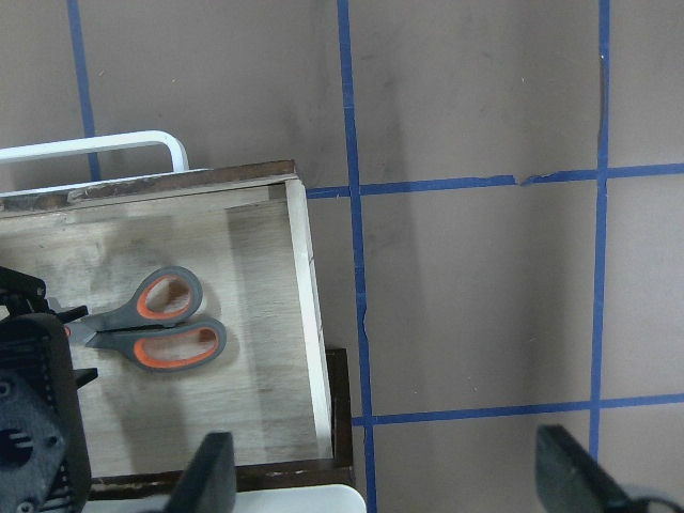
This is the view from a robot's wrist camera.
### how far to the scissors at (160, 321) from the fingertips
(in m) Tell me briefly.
I'd put it at 0.258 metres.

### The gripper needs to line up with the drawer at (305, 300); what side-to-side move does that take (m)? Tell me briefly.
From here, 0.039 metres left.

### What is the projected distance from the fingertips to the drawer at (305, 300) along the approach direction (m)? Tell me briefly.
The drawer at (305, 300): 0.171 metres.

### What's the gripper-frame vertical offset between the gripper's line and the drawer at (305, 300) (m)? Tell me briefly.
0.013 metres up in the wrist view.

